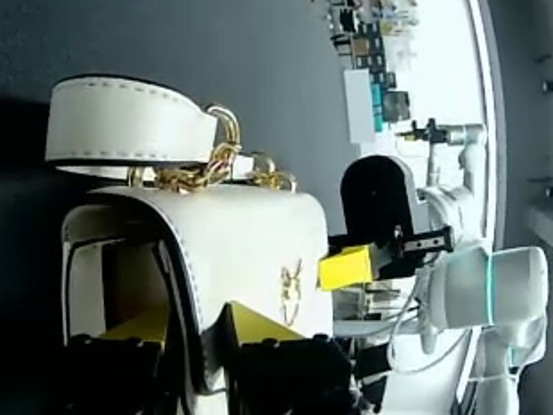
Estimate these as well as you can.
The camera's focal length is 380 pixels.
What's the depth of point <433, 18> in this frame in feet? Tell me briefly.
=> Close to 15.3 feet.
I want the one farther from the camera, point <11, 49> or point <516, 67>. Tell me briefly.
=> The farther one is point <516, 67>.
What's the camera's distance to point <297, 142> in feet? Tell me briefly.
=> Point <297, 142> sits about 1.5 feet away.
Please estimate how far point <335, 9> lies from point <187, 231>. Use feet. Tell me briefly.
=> ~17.8 feet
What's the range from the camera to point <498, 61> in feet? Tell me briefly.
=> The depth is 14.3 feet.
